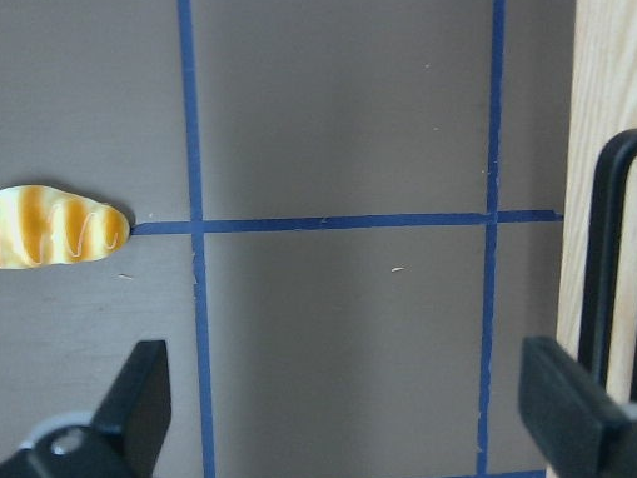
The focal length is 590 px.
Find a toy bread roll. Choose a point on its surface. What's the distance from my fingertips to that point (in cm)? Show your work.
Where the fingertips would meet: at (343, 353), depth ~ 15.9 cm
Toy bread roll: at (25, 225), depth ~ 41.0 cm
Ahead = object depth - fingertip depth = 41.0 - 15.9 = 25.1 cm
Right of the fingertips ~ -20.5 cm
Down from the fingertips ~ -2.8 cm
Distance = sqrt(ahead**2 + right**2 + down**2) = sqrt(25.1**2 + (-20.5)**2 + (-2.8)**2) = 32.5 cm
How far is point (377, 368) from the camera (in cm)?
48.8
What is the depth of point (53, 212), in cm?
41.6
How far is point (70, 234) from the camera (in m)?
0.417
